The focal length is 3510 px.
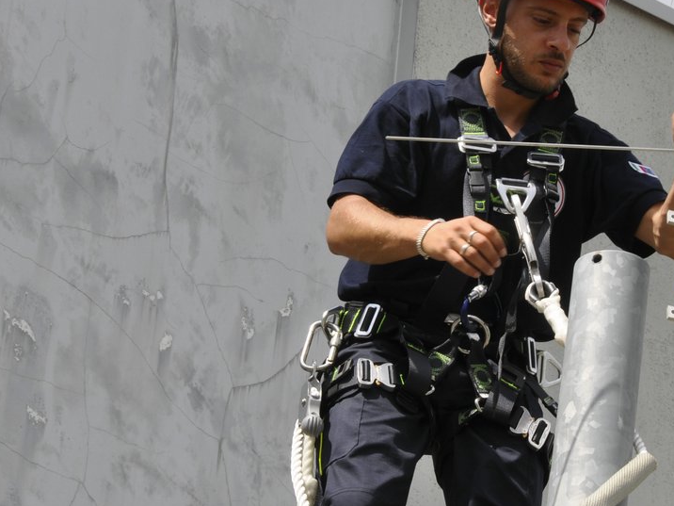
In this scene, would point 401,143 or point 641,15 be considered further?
point 641,15

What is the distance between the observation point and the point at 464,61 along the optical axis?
7798mm

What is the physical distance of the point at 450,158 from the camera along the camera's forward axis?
24.5 ft

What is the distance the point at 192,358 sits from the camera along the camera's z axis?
33.1ft

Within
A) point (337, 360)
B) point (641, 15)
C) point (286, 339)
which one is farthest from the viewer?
point (641, 15)

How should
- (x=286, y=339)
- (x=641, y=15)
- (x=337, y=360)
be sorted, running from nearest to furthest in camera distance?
(x=337, y=360), (x=286, y=339), (x=641, y=15)

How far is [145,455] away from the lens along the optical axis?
975 centimetres

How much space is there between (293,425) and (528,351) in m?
3.08

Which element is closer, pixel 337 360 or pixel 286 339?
pixel 337 360

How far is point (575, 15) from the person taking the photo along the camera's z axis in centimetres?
760

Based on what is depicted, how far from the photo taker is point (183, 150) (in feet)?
33.9

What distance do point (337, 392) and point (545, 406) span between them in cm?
53

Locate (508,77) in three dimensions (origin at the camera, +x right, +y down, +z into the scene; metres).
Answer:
(0.37, -0.38, 7.59)

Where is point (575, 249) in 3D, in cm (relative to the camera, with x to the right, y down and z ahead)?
(52, -1, 770)

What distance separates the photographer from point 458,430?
729cm

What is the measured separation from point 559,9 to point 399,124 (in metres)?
0.44

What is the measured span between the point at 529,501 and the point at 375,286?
0.58m

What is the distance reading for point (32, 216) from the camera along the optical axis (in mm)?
9657

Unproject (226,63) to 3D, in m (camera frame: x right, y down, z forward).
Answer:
(-0.34, -0.57, 10.64)

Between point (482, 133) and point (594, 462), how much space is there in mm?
2203

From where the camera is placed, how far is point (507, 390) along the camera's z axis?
23.8 ft

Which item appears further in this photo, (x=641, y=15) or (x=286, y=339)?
(x=641, y=15)

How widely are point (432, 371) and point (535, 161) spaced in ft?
1.80
